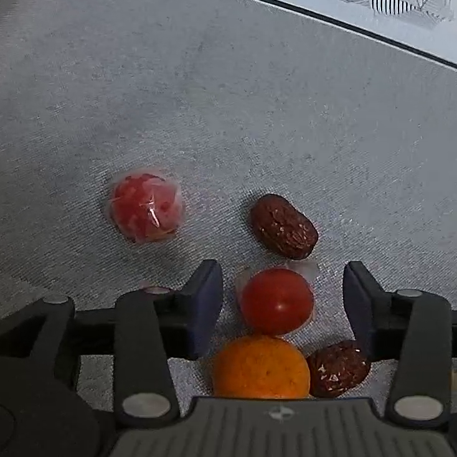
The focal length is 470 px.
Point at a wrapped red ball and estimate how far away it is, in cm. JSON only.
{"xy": [147, 207], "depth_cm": 17.8}
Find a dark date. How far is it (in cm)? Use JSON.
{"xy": [338, 369], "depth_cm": 17.9}
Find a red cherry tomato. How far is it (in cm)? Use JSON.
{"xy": [277, 301], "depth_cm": 17.7}
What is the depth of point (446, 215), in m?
0.248
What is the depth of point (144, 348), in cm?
7.7
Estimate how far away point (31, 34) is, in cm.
22.3
